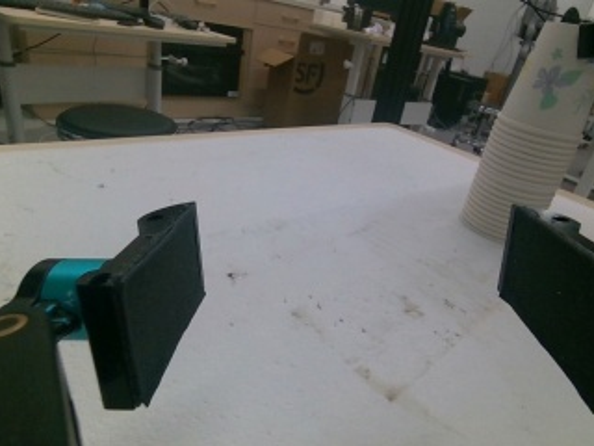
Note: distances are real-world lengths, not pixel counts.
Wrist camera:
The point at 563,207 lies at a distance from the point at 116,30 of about 131.8 centimeters.
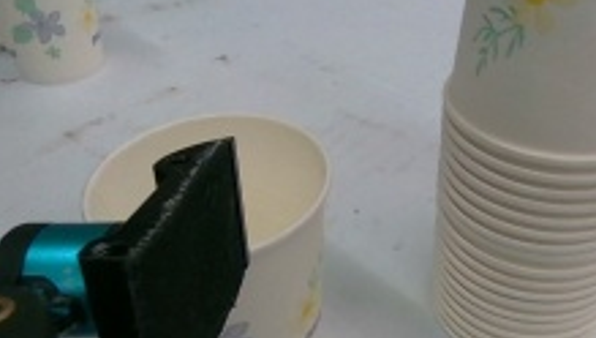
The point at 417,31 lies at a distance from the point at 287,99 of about 13.7 centimeters.
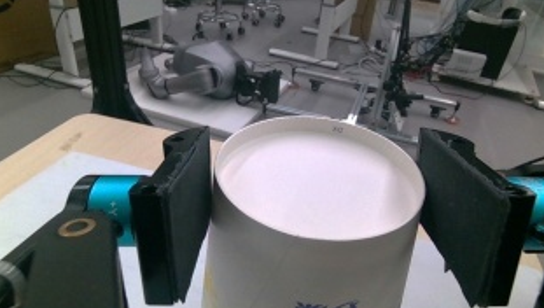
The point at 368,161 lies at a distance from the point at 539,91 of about 301.8 centimeters.
